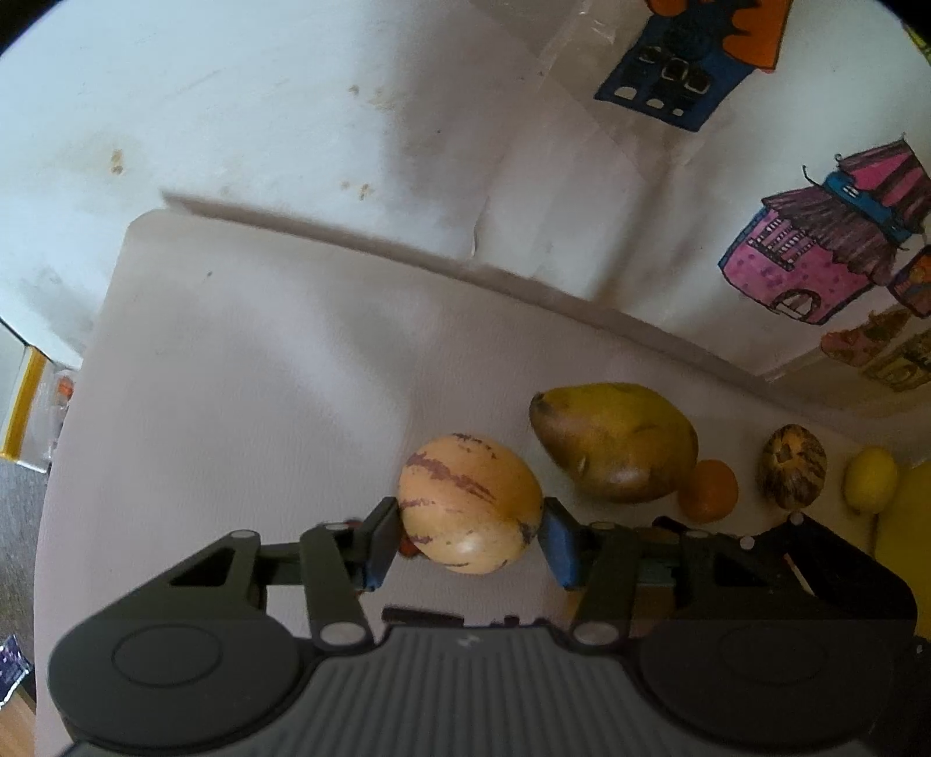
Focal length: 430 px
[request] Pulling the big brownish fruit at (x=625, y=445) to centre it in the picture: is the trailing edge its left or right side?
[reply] right
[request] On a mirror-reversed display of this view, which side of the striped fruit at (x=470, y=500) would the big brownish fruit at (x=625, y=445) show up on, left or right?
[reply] left
